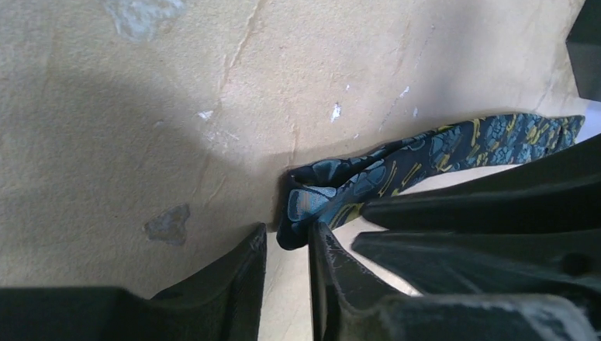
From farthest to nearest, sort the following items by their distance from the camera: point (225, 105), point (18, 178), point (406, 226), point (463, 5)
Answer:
point (463, 5), point (406, 226), point (225, 105), point (18, 178)

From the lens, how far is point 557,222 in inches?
4.95

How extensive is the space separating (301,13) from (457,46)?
0.127m

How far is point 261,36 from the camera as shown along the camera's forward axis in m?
0.114

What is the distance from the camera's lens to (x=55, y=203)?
0.093 metres

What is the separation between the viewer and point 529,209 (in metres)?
0.126

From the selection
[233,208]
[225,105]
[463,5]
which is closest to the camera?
[225,105]

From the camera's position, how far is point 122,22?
87 millimetres

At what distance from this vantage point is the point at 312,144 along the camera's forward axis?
151mm

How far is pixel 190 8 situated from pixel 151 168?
0.162ft

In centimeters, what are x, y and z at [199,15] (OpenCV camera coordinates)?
(-2.9, -4.5, 9.8)

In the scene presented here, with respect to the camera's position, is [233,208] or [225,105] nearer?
[225,105]

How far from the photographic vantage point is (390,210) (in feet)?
0.499

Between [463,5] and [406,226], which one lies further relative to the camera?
[463,5]

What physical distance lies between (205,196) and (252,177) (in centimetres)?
2.0

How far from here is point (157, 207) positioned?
0.371ft

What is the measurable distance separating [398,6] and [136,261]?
0.153 metres

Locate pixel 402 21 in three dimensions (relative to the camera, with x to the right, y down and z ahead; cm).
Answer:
(4.9, -7.2, 15.9)

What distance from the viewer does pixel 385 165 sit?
18.0cm

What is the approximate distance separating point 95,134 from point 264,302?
11.9cm

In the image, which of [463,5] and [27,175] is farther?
[463,5]

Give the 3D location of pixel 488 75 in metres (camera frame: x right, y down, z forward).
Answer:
(0.143, -0.072, 0.249)

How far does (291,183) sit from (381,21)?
0.084 metres
